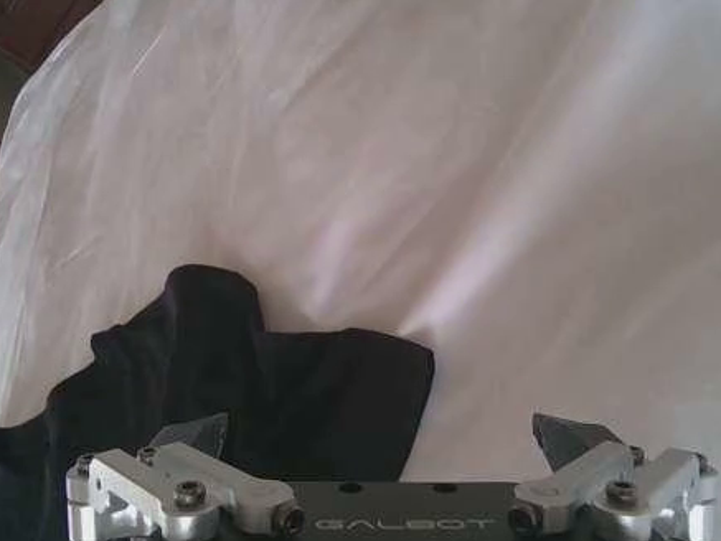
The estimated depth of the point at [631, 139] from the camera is twenty-nine centimetres.
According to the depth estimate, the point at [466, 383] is twenty-nine centimetres from the camera.
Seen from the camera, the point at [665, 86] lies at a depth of twenty-nine centimetres.
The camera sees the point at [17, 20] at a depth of two hundred sixty-three centimetres.
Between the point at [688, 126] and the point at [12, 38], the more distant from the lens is the point at [12, 38].
